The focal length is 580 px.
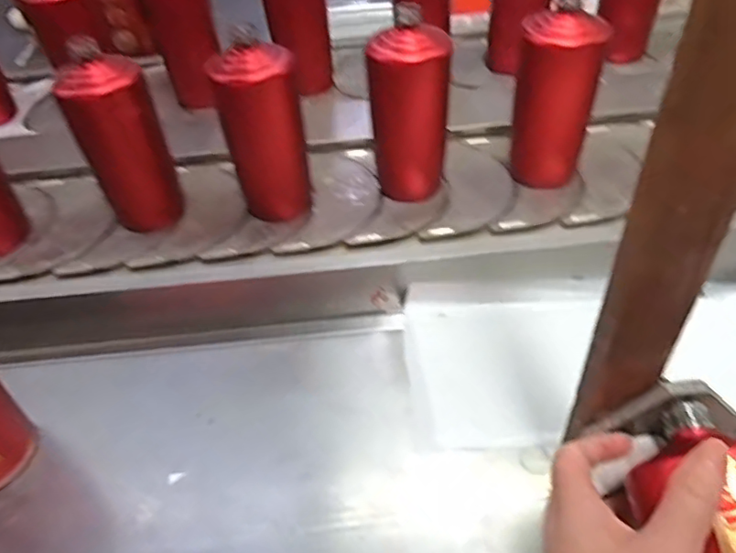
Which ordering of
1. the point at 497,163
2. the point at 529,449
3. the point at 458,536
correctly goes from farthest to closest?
the point at 497,163
the point at 529,449
the point at 458,536

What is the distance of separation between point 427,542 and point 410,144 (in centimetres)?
38.6

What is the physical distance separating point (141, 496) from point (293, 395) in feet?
0.47

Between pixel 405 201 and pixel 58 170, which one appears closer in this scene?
pixel 405 201

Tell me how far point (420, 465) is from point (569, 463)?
15.3 centimetres

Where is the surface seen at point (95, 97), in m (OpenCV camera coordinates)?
(-0.253, -0.166, 0.538)

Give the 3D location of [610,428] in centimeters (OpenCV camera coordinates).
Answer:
(14.5, 9.0, 34.6)

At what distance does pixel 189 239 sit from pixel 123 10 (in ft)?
1.69

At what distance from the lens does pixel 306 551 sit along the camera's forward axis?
40.3cm

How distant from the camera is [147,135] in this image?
576mm

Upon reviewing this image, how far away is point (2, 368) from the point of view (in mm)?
537

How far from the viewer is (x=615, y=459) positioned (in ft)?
1.11

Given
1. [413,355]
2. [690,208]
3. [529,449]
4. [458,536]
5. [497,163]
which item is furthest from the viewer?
[497,163]

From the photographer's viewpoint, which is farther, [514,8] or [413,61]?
[514,8]

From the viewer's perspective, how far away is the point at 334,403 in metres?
0.51

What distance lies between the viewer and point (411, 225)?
1.998 feet

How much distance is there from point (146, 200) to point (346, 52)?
44.8cm

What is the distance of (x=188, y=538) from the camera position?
1.381 ft

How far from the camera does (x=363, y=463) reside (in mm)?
455

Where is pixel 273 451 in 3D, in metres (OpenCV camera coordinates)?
(-0.077, 0.143, 0.471)

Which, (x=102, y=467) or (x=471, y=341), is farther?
(x=471, y=341)

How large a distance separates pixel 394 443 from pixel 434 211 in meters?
0.26

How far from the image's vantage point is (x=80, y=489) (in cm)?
45.7
